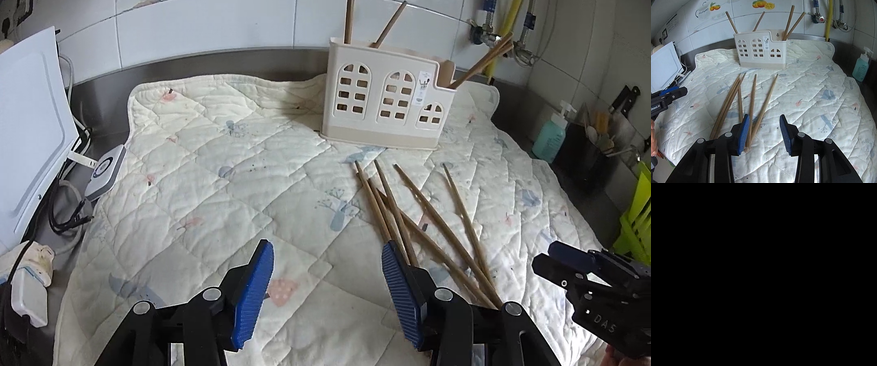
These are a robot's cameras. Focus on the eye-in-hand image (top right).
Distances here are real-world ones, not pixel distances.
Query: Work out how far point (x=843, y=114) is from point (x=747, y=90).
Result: 26.9cm
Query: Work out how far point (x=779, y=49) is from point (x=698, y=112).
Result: 31.9cm
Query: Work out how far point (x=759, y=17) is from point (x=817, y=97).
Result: 40.9cm
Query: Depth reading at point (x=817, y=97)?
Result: 22.1cm
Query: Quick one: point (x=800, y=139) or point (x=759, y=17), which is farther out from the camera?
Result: point (x=759, y=17)
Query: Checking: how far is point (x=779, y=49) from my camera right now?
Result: 29.4cm
